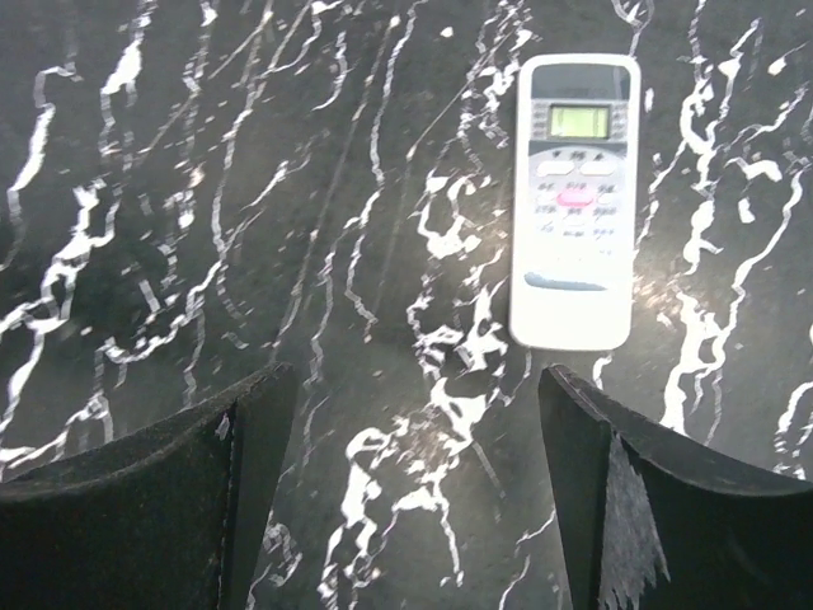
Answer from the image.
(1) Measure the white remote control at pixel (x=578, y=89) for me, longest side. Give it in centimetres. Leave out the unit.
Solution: 13.5
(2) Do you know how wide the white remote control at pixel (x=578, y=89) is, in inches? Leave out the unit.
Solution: 2.1
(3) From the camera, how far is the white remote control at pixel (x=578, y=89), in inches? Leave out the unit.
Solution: 9.7
